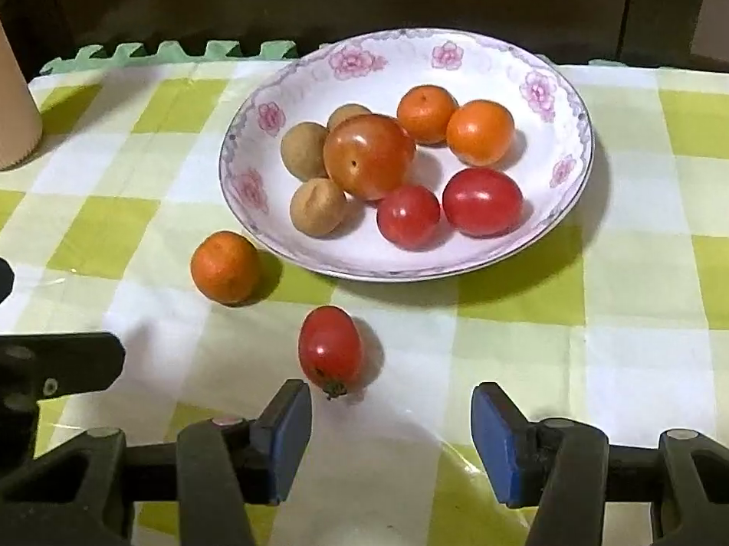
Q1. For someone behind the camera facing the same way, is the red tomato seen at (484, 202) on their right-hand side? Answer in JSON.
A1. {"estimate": "yes"}

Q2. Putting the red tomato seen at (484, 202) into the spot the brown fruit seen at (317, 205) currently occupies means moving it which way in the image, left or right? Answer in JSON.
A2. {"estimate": "left"}

